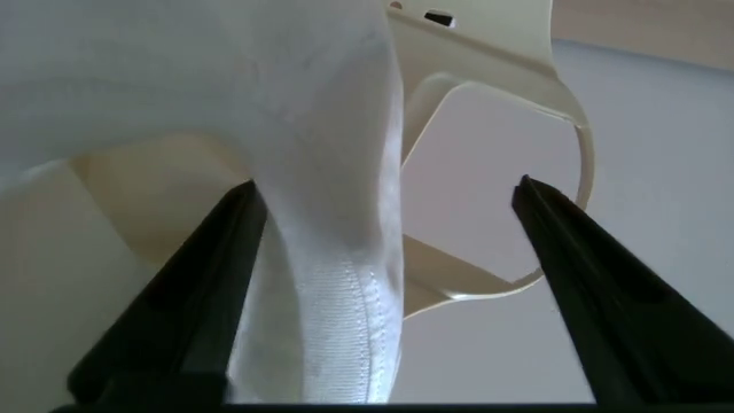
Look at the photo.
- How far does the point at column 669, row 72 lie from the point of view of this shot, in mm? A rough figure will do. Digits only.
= 534
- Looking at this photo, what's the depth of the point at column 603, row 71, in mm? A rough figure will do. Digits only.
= 570
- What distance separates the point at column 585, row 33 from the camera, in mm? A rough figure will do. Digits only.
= 586
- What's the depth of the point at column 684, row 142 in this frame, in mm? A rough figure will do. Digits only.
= 518
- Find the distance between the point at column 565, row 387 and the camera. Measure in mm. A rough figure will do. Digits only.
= 538
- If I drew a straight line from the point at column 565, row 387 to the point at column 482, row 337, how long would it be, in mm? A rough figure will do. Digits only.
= 130
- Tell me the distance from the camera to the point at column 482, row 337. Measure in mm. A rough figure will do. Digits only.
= 595
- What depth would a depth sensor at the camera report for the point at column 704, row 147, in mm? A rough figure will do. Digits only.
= 509
